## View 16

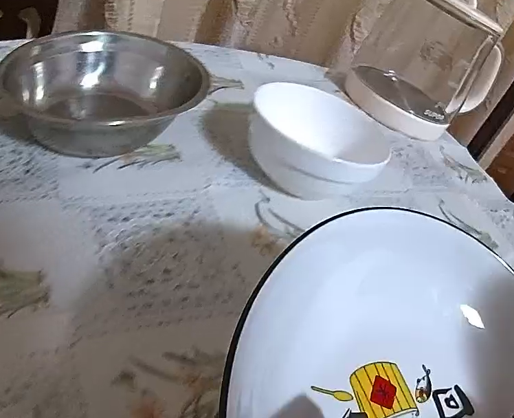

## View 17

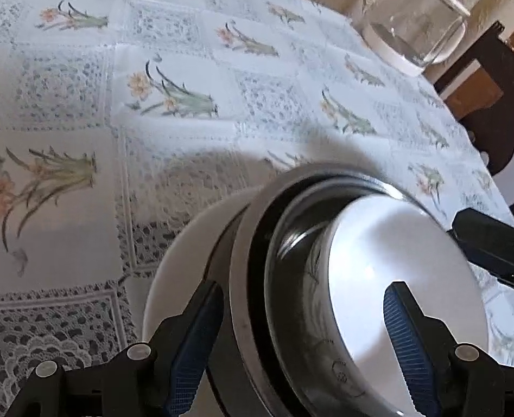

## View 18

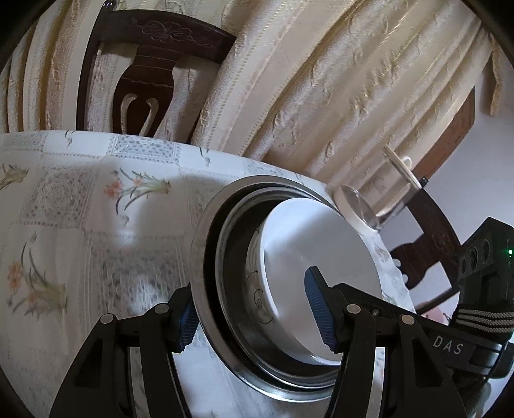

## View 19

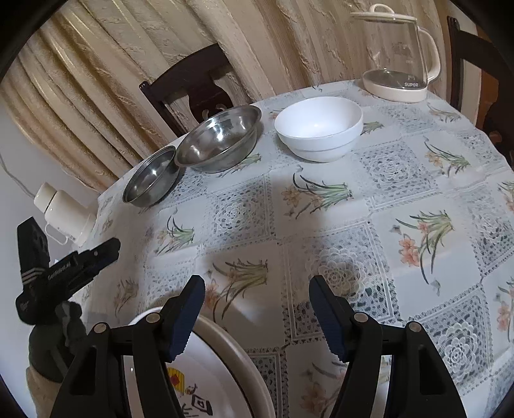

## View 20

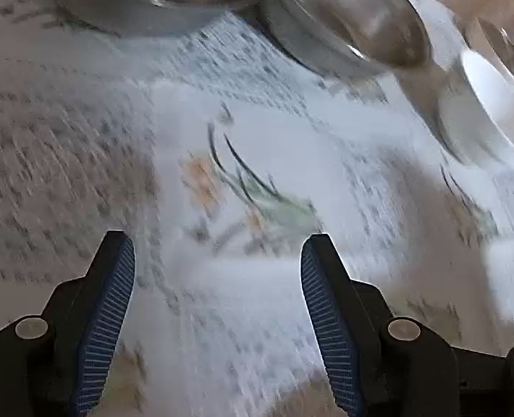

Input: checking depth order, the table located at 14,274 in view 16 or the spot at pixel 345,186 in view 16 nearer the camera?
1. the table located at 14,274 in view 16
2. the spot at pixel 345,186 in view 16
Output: 1
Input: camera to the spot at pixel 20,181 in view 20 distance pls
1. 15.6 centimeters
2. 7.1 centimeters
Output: 1
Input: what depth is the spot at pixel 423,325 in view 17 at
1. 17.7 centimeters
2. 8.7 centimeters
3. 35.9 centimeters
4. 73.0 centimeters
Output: 2
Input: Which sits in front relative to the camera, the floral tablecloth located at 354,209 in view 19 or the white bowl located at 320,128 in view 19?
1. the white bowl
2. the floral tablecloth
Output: 2
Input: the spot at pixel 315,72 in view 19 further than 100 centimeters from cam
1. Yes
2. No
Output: 2
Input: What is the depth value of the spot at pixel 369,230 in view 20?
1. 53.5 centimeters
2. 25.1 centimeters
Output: 2
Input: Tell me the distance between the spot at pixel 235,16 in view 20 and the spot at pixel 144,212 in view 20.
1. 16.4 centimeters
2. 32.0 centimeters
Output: 1
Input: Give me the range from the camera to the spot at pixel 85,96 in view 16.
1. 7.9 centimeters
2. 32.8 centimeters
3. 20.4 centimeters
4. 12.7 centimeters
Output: 2
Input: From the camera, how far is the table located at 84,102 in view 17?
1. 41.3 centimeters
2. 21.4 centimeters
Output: 2
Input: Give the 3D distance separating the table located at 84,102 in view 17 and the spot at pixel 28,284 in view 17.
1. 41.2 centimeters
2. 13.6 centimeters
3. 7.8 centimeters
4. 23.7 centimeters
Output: 2
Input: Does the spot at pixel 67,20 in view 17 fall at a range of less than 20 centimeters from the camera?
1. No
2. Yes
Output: 1
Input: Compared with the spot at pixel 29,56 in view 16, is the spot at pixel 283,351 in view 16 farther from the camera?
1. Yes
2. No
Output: 2
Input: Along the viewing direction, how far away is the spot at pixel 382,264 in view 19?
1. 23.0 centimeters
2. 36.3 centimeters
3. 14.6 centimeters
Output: 3
